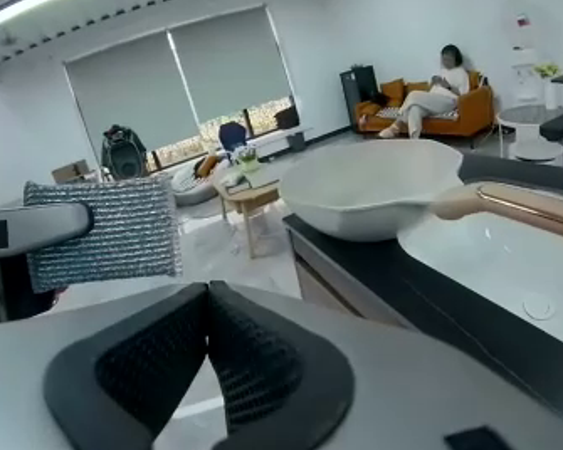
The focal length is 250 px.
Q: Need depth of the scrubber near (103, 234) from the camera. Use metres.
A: About 0.167 metres.
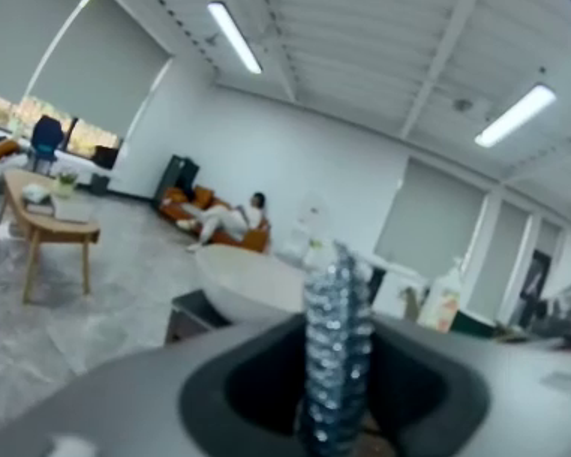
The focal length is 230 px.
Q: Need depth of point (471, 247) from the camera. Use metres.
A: About 2.840 metres.
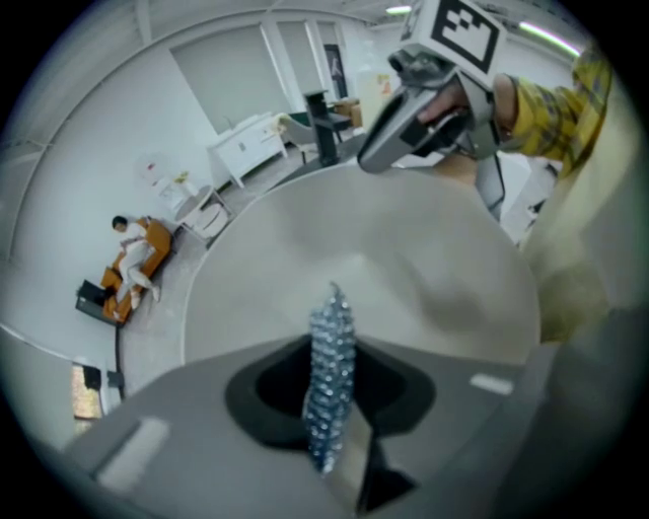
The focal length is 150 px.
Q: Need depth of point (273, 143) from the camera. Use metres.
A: About 2.040 metres.
